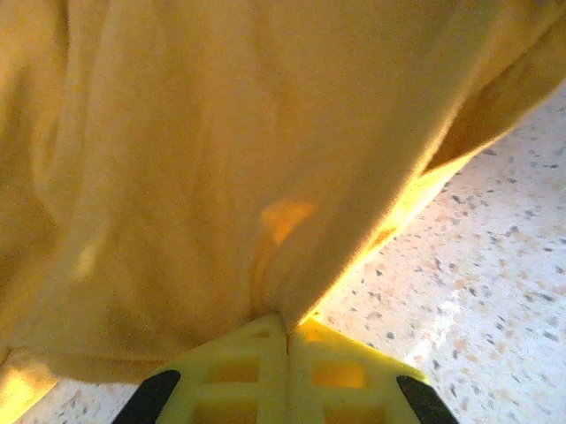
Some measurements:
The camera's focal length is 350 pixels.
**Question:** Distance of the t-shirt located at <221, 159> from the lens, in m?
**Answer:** Approximately 0.117 m.

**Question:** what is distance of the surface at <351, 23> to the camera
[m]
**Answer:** Approximately 0.123 m.

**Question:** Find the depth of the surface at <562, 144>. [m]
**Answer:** Approximately 0.123 m.

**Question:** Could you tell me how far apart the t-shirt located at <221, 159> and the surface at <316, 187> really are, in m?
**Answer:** Approximately 0.034 m.

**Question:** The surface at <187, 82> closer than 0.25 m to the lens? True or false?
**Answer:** True.

